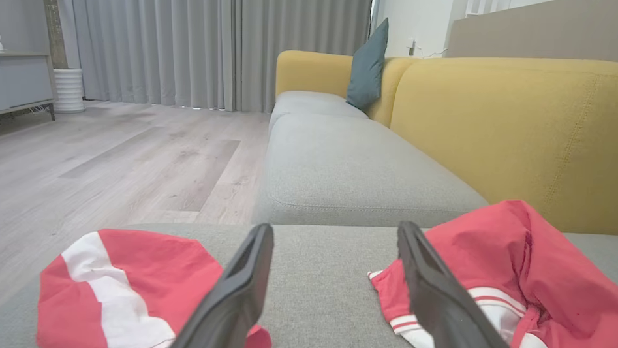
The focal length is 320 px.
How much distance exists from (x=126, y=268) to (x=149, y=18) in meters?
3.805

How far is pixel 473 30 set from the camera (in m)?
1.559

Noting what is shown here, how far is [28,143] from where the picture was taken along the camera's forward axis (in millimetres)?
2016

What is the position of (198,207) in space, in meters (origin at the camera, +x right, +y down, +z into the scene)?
(-0.456, 0.141, 1.356)

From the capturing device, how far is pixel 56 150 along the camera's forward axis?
6.317 ft

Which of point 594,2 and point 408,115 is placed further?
point 408,115

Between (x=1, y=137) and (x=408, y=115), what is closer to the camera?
(x=408, y=115)

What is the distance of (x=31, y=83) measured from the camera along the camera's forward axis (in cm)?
235.8

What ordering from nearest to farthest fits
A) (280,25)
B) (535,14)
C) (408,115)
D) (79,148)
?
1. (535,14)
2. (408,115)
3. (79,148)
4. (280,25)

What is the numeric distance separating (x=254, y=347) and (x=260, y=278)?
197 millimetres

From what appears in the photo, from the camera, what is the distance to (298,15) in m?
3.524

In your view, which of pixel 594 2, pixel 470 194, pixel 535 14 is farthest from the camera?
pixel 535 14

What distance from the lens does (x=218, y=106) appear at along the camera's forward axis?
3.747 meters

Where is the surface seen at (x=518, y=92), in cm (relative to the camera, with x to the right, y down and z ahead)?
(50.8, -20.0, 75.3)

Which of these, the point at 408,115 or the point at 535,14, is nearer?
the point at 535,14

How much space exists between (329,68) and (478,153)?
2115 mm

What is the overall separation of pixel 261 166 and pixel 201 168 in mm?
328

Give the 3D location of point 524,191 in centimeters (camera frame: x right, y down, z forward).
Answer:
(49.1, 3.8, 68.9)

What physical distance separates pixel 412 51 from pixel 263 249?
2.482m

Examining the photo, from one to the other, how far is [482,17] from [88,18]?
3.643 meters

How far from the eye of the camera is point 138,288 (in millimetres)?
302

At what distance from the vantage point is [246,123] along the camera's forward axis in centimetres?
310.5

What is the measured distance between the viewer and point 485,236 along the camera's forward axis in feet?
0.978
